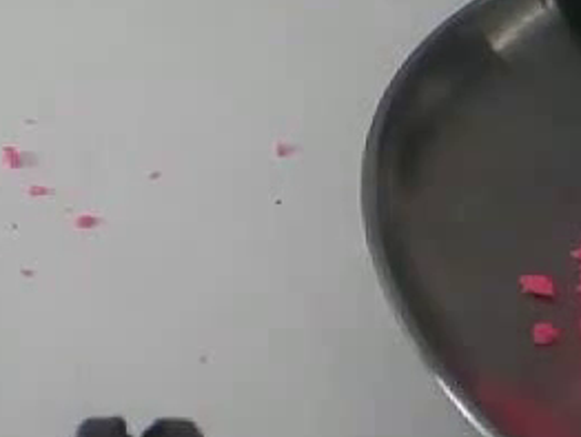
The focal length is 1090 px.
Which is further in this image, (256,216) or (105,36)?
(105,36)

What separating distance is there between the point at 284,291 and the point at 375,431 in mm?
50

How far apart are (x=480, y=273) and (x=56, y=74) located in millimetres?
163

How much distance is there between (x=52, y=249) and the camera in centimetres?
31.8

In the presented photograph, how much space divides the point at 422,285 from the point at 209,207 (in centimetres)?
6.8

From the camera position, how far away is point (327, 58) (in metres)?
0.381

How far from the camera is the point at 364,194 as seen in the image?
315 millimetres

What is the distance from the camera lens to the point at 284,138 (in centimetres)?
35.2

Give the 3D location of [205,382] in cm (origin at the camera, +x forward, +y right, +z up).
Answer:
(28.5, -2.2, -4.3)

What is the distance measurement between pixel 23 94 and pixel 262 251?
0.369 feet

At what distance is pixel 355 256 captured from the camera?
1.039 feet

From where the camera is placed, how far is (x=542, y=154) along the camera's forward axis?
34.4 cm

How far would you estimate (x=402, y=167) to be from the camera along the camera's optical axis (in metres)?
0.332

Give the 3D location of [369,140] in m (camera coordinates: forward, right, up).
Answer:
(0.331, 0.023, 0.023)

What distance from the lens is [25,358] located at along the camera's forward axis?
0.950 ft

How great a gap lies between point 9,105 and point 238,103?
0.258 feet

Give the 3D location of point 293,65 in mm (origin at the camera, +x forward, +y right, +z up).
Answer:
(379, 1, 53)

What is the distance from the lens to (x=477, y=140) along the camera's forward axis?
34.7cm

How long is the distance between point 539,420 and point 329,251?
2.92 inches
